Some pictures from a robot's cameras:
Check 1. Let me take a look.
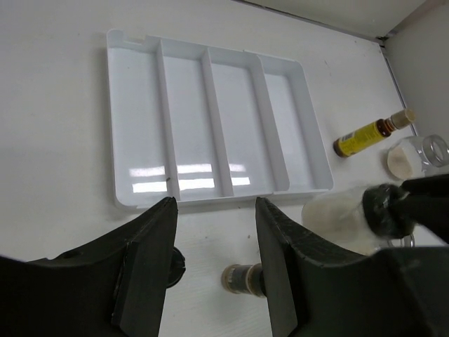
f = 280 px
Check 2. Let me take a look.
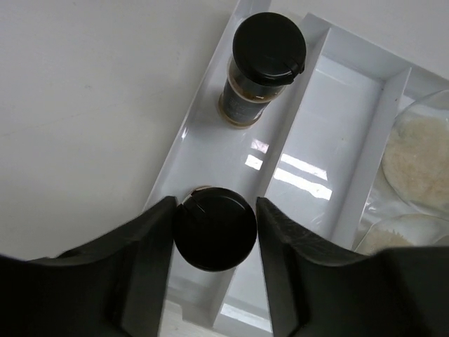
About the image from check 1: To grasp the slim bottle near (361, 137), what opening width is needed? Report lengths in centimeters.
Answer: Around 3.7 cm across.
